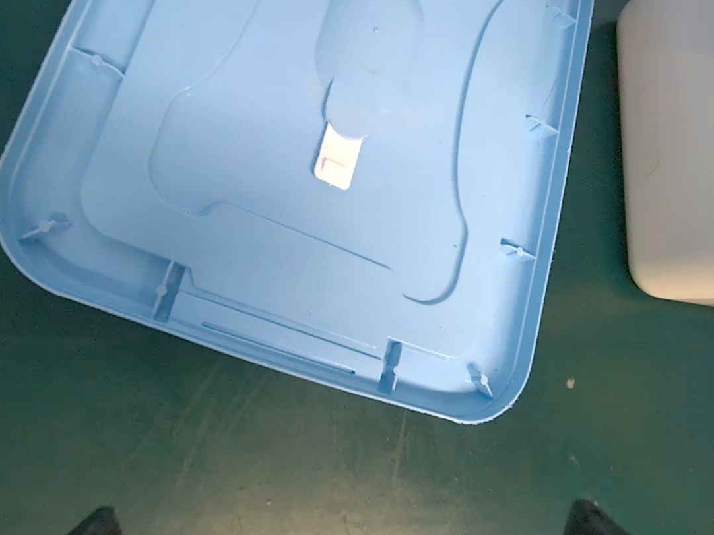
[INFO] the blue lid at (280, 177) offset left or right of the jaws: 25 mm to the left
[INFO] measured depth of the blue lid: 204 mm
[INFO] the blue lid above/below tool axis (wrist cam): 30 mm up
